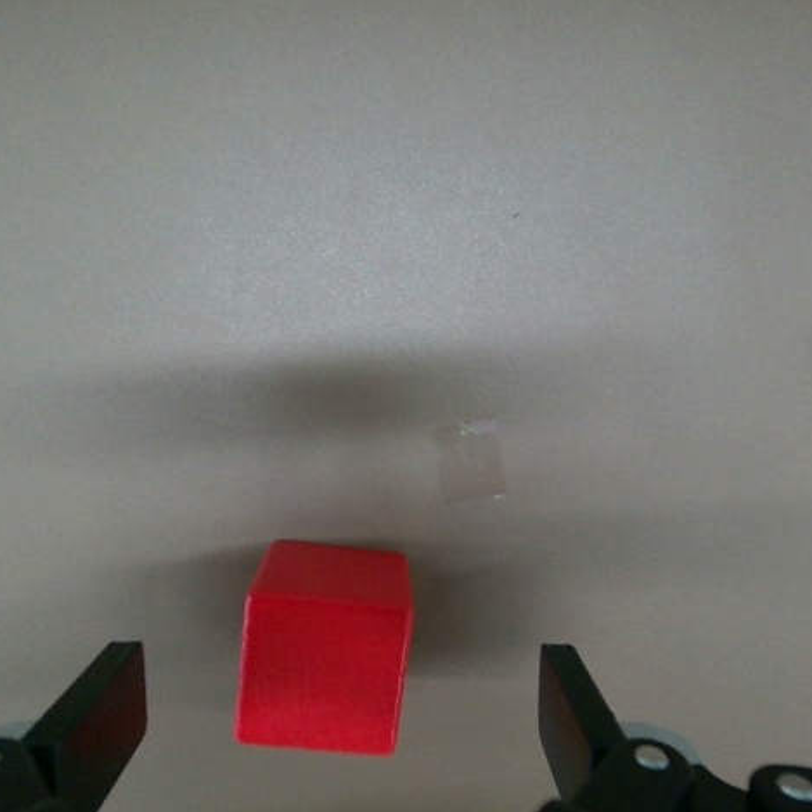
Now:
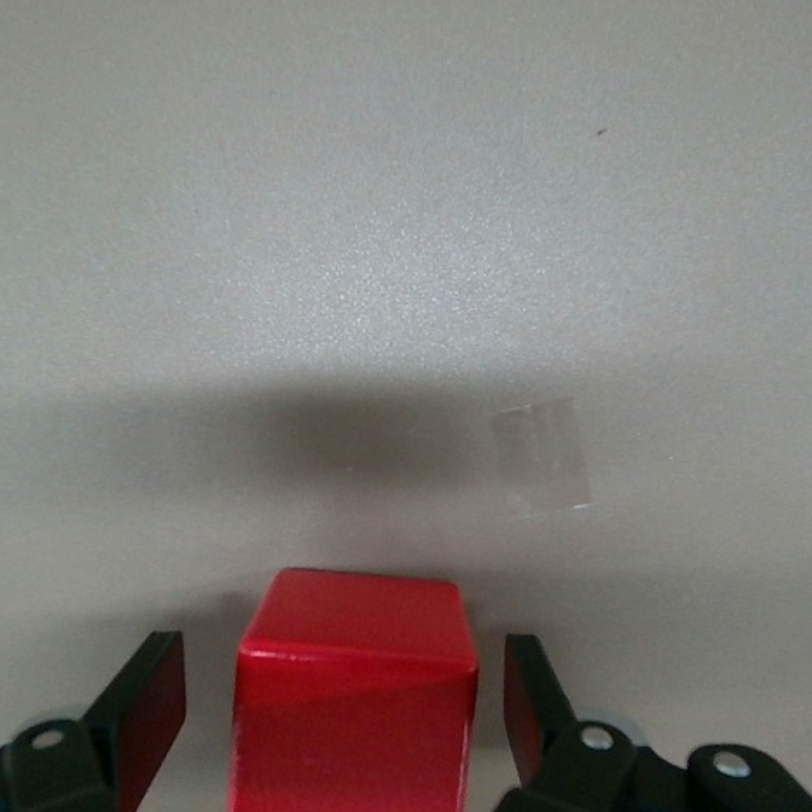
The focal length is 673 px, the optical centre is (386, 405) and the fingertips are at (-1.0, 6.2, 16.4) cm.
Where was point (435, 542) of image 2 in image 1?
[389, 523]
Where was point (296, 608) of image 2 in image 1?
[287, 570]
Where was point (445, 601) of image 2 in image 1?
[395, 567]
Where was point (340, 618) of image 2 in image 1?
[319, 579]
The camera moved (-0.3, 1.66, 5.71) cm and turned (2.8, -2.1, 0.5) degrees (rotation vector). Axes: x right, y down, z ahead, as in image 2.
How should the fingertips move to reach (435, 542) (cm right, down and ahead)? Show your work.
Same point in image 1: (389, 523)
Lens distortion: small
Without the rotation = (389, 523) rotated by (-2.8, 2.1, -0.5) degrees = (415, 557)
Disparity in x = 415 - 435 = -20 px
Pixels from centre = 415 - 386 = 29 px
Depth = (focal length × move right - pixels from centre × move ahead) / disparity = (673 × (-0.3) - 29 × 5.71) / (-20) = (-201.9 - 165.59) / (-20) = -367.49 / (-20) = 18.4 cm
Right of the camera = (x - centre x) × depth / focal length = (435 - 386) × 18.4 / 673 = 1.3 cm
Down from the camera = (y - centre y) × depth / focal length = (542 - 405) × 18.4 / 673 = 3.7 cm
From the fingertips = (right, down, depth) - fingertips = (1.3, 3.7, 18.4) - (-1.0, 6.2, 16.4) = (2.3, -2.5, 2.0) cm
Would closing now pinch that exact spot? no
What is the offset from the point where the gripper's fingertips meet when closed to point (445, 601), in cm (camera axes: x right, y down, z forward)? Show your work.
Same point in image 1: (395, 567)
Lens distortion: small
Without the rotation = (395, 567) rotated by (-2.8, 2.1, -0.5) degrees = (422, 602)
Disparity in x = 422 - 445 = -23 px
Pixels from centre = 422 - 386 = 36 px
Depth = (focal length × move right - pixels from centre × move ahead) / disparity = (673 × (-0.3) - 36 × 5.71) / (-23) = (-201.9 - 205.56) / (-23) = -407.46 / (-23) = 17.7 cm
Right of the camera = (x - centre x) × depth / focal length = (445 - 386) × 17.7 / 673 = 1.6 cm
Down from the camera = (y - centre y) × depth / focal length = (601 - 405) × 17.7 / 673 = 5.2 cm
From the fingertips = (right, down, depth) - fingertips = (1.6, 5.2, 17.7) - (-1.0, 6.2, 16.4) = (2.6, -1.0, 1.3) cm
Would closing now pinch that exact spot? maybe
